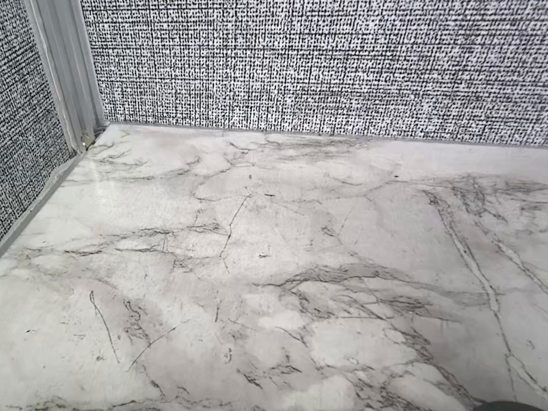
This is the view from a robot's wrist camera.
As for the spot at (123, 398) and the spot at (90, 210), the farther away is the spot at (90, 210).
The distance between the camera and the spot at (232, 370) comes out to 204 mm.
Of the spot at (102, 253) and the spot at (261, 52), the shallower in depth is the spot at (102, 253).
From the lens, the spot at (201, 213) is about 312 mm away.
